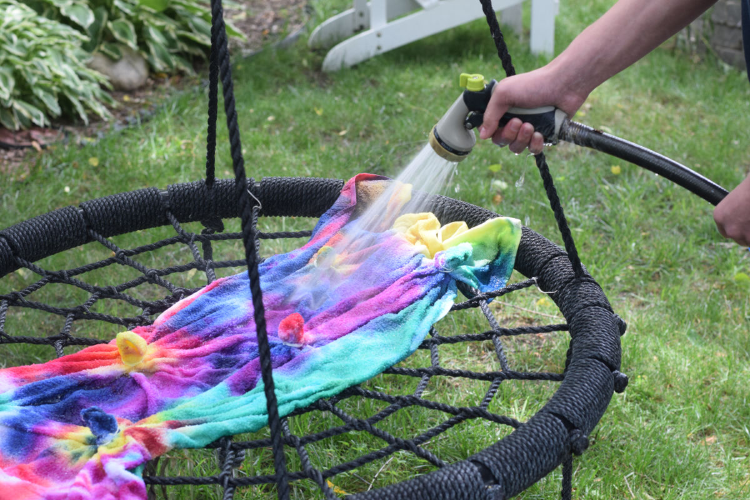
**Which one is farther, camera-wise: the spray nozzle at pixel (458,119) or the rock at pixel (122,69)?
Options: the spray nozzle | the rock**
the rock

